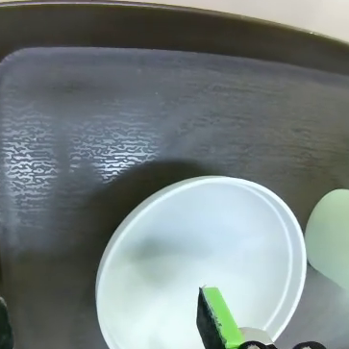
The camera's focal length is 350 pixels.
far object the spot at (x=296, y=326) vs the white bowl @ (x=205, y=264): The spot at (x=296, y=326).
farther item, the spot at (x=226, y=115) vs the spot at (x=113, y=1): The spot at (x=226, y=115).
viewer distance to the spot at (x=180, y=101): 20 centimeters.
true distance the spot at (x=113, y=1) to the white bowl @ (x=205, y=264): 15 centimeters.
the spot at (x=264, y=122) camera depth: 22 centimeters.
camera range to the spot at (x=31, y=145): 18 centimeters.
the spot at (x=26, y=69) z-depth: 17 centimeters.
